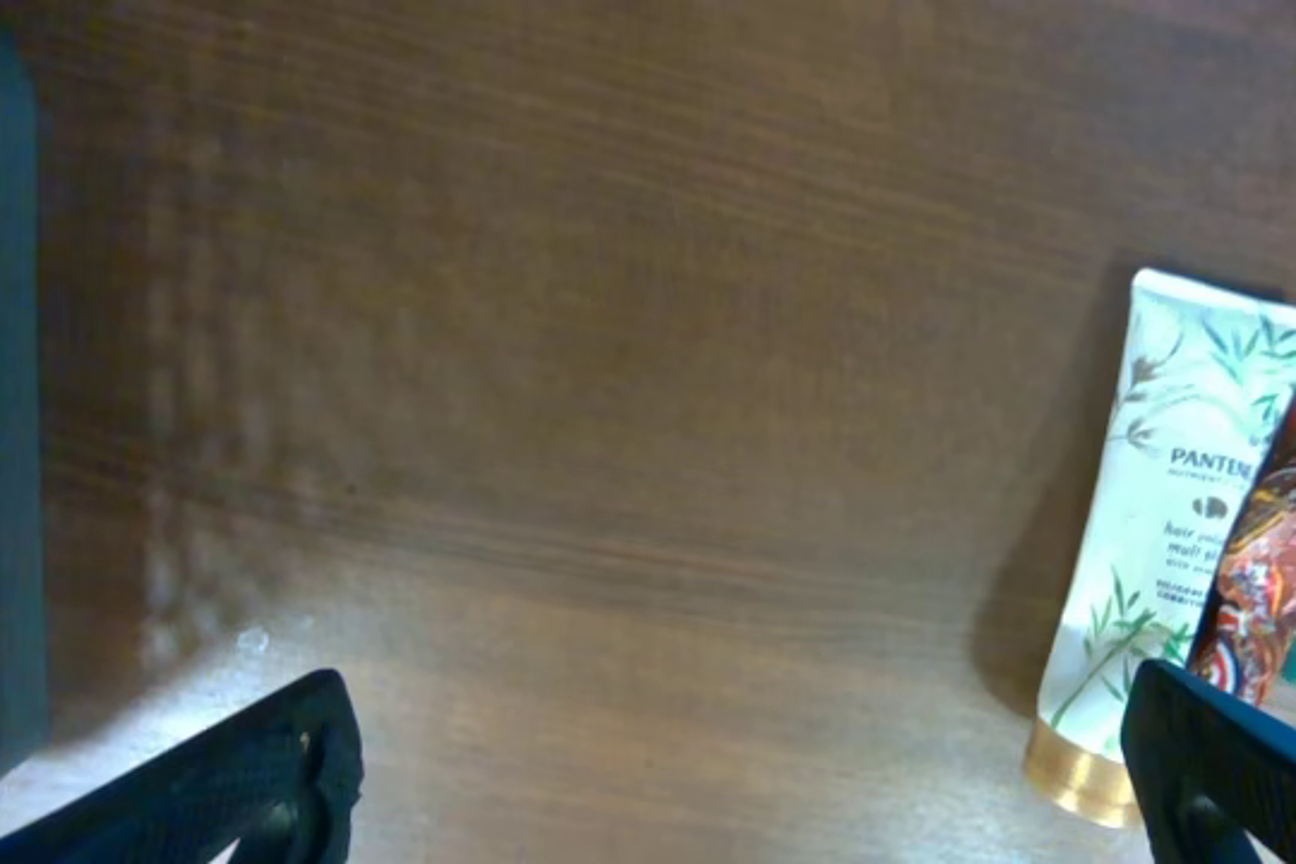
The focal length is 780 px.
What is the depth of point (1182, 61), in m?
0.295
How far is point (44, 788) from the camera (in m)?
0.357
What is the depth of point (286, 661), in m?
0.344
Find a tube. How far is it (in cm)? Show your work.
Position in the image: (1220, 346)
Endpoints: (1095, 819), (1232, 294)
Size in the image = sqrt((1232 - 1095)^2 + (819 - 294)^2) = 543 px
True size: about 21.3 cm
Depth = focal length * true size / size in the image = 780 * 21.3 / 543 = 30.6 cm
